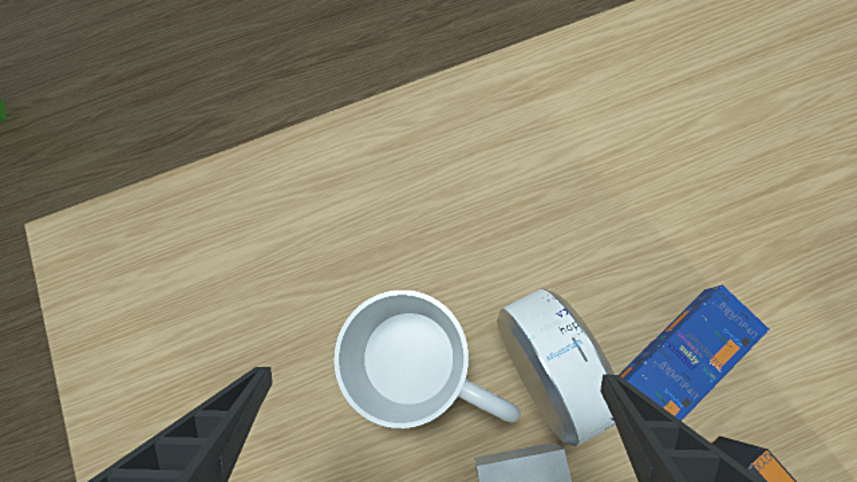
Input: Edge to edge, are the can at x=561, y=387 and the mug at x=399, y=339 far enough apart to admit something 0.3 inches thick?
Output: Yes.
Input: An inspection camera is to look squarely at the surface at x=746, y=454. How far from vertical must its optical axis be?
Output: 90°.
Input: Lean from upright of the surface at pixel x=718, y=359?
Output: 90°.
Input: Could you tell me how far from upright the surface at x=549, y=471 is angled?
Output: 90°.
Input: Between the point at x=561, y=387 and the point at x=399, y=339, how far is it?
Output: 4.7 inches.
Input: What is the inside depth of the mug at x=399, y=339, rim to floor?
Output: 2.4 inches.
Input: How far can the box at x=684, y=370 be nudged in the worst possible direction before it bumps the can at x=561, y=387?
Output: 0.4 inches.
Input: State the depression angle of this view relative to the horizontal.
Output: 77°.
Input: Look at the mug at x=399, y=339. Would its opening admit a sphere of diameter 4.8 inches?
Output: No.
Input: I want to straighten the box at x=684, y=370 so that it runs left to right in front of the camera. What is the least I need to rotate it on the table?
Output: 42°.
